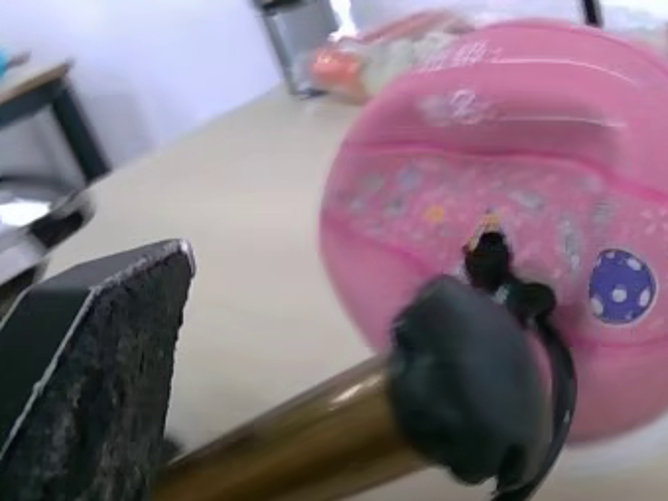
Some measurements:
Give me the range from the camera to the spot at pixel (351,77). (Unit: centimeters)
~79.8 cm
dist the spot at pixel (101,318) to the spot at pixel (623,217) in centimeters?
~20.8 cm
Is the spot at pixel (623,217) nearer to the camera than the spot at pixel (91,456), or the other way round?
the spot at pixel (91,456)
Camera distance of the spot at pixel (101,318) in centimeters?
~7.5 cm
